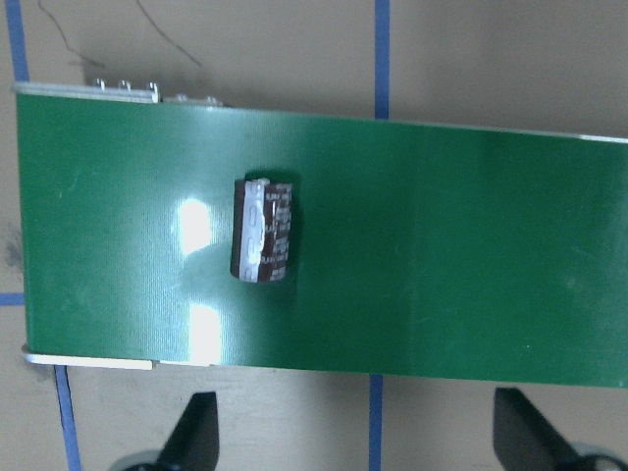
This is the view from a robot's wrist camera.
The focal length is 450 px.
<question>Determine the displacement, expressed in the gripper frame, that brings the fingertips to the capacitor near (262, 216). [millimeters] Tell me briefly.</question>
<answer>Travel 41 mm left, 60 mm up and 83 mm forward.</answer>
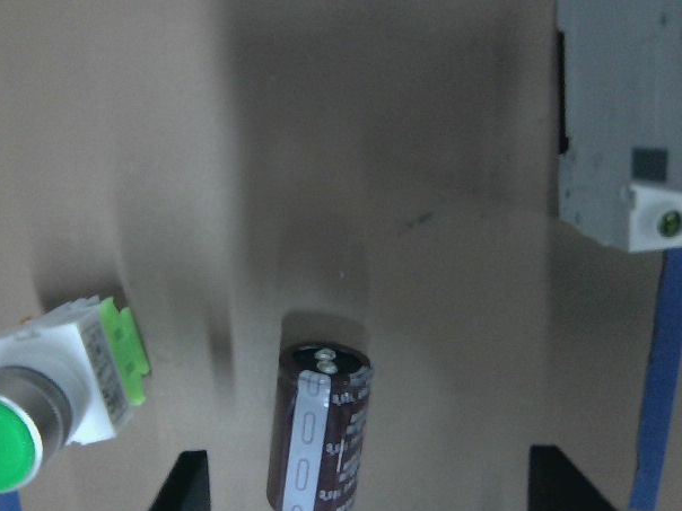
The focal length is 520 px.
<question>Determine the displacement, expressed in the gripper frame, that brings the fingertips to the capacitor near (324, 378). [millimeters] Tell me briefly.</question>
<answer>Travel 12 mm left, 28 mm up and 7 mm back.</answer>
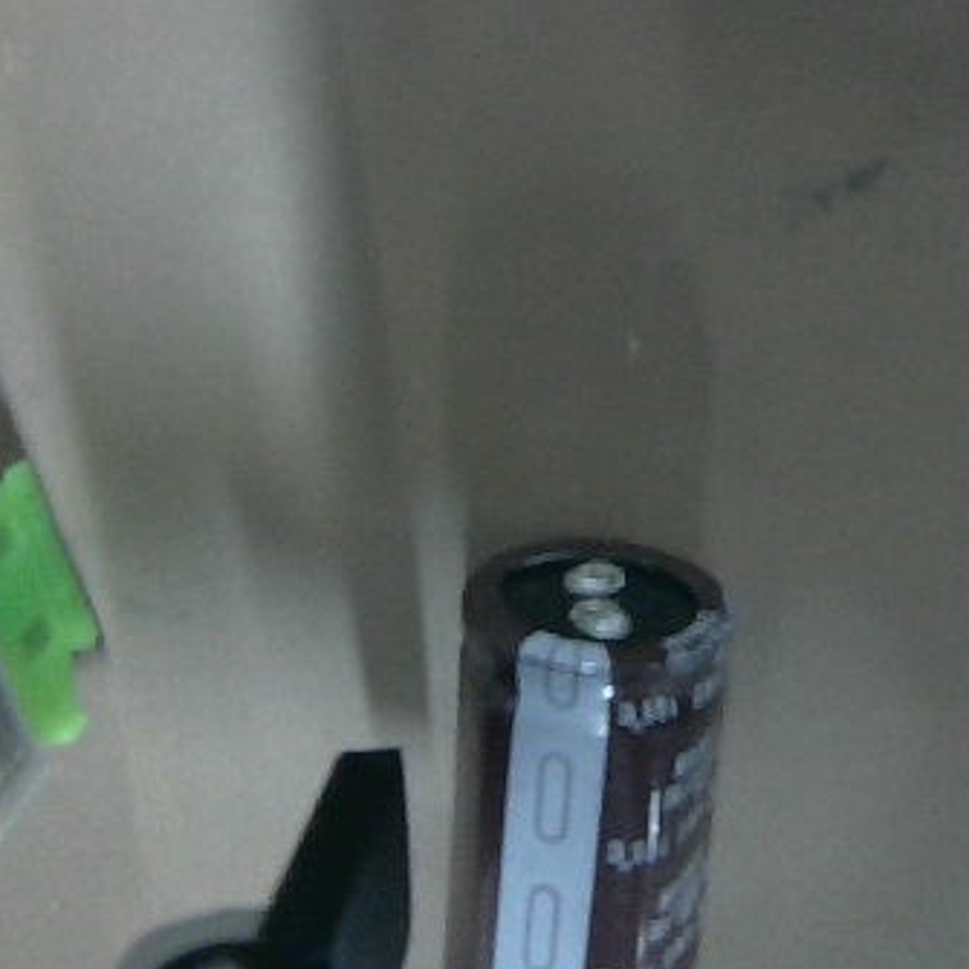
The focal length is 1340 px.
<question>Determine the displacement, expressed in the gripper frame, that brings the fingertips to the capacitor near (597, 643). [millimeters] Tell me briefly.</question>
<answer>Travel 15 mm left, 27 mm up and 22 mm back.</answer>
